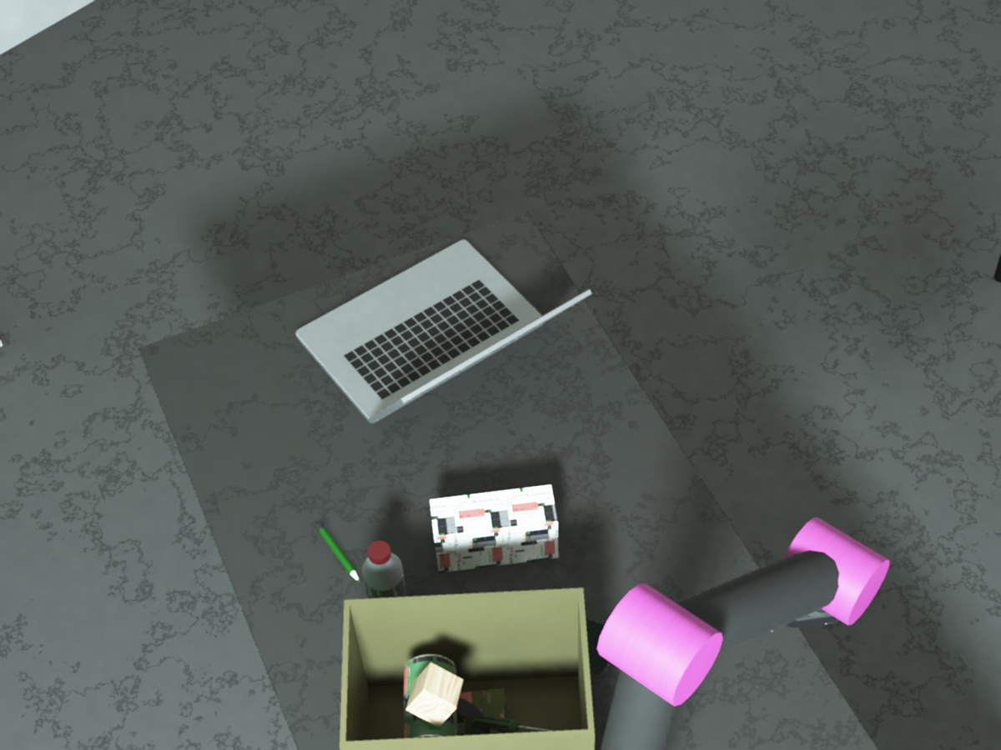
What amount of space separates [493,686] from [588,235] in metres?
1.74

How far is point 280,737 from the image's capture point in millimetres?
2942

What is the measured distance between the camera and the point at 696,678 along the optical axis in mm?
1446

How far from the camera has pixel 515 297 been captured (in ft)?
8.47

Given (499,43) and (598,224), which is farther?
(499,43)

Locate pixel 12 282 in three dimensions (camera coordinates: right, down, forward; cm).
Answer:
(-113.1, -21.3, 368.9)

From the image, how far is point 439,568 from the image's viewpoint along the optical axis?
2.27 meters

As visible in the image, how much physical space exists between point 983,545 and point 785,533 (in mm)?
387

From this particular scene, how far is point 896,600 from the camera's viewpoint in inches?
120.87

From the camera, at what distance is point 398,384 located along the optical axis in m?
2.48

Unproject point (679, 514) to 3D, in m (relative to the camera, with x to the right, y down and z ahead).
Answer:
(0.261, 0.203, 2.319)

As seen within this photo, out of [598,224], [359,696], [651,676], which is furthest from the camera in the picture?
[598,224]

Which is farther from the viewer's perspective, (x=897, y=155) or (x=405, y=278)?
(x=897, y=155)

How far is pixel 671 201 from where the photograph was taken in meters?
3.77

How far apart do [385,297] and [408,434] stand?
0.28 m

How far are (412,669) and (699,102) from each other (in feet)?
7.61

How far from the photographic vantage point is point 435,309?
2.57 metres
